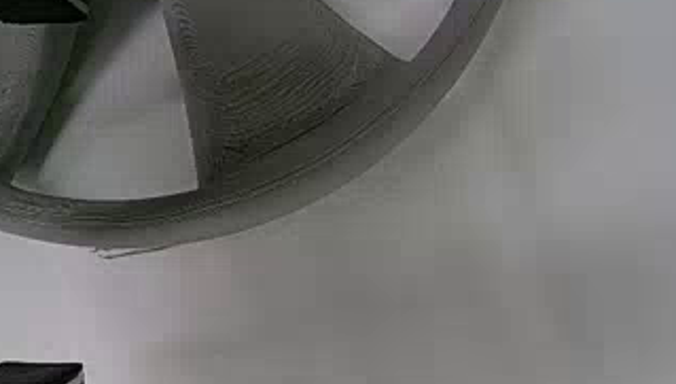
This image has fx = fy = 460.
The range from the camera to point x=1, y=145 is 6.9 inches.
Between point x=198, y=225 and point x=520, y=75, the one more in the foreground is point x=198, y=225.
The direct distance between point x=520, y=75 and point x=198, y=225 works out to 5.7 inches.
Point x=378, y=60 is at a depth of 7.1 inches.
